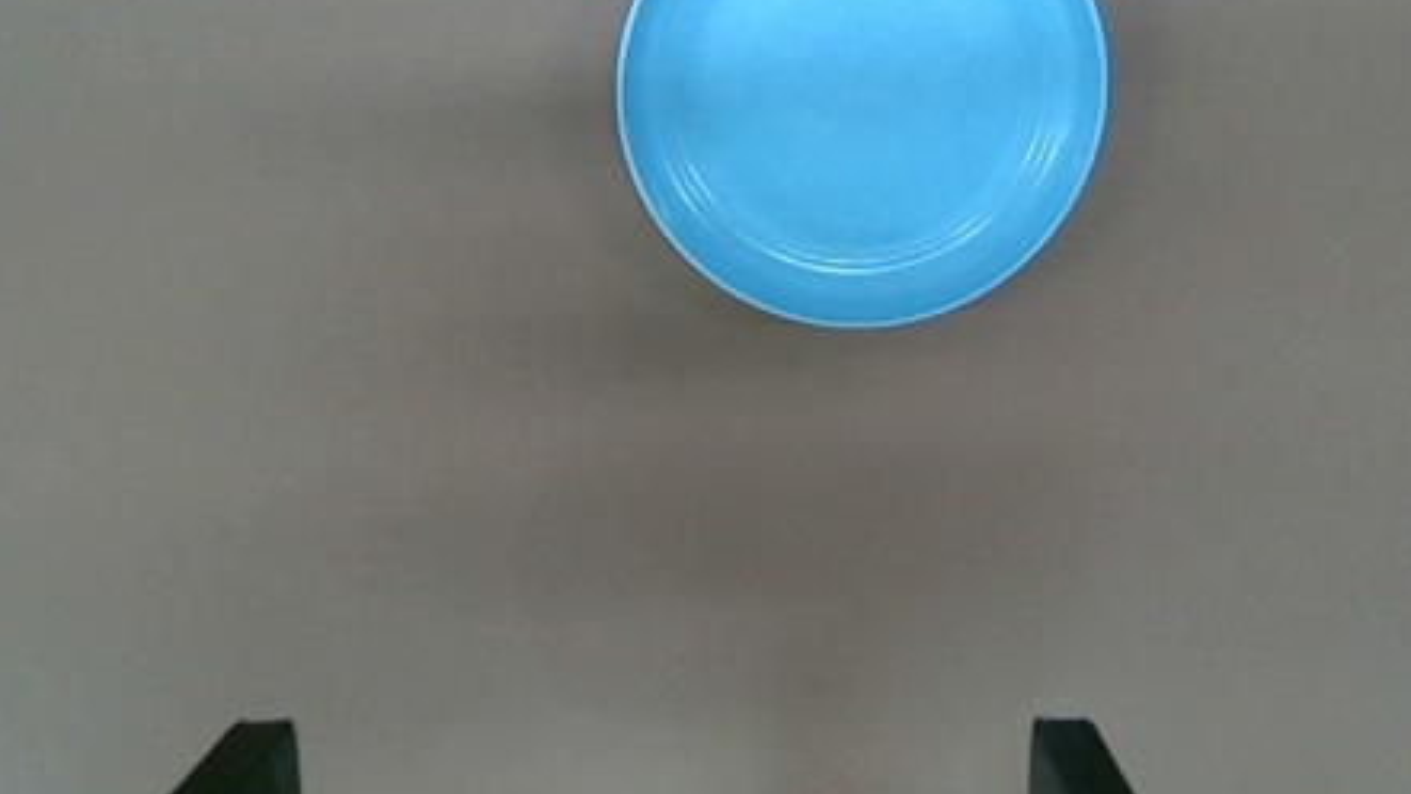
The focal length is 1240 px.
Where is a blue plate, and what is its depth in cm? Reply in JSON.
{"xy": [859, 78], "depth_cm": 51.6}
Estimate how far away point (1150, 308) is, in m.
0.555
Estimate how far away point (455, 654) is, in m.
0.622
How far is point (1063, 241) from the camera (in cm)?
54.5
